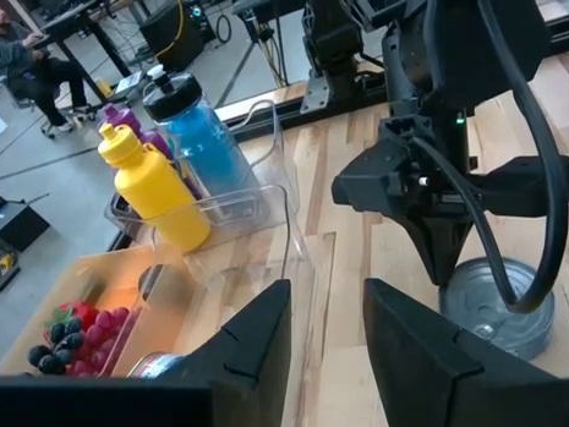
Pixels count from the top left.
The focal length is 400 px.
Question: Which side of the bottle located at (147, 181) do I nudge, right or left, so it ends up closer to the middle of the image?
Answer: Left.

Question: Which direction, right or left, in the camera's frame, would you tell someone to slide the bottle located at (147, 181) so it sits level with the gripper side to side?
Answer: Right.

